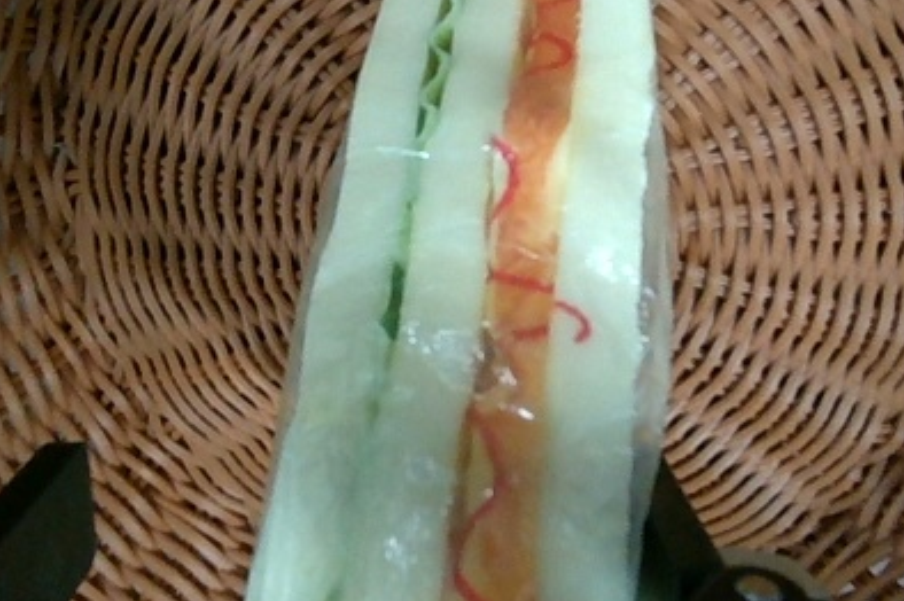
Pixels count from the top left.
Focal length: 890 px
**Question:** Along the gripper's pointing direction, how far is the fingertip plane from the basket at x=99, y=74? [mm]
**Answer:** 64 millimeters forward.

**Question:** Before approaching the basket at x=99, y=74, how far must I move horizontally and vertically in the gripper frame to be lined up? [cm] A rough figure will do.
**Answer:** It's 7 centimeters to the left and 7 centimeters up.

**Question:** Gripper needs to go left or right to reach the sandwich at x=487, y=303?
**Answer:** It's right for the sandwich at x=487, y=303.

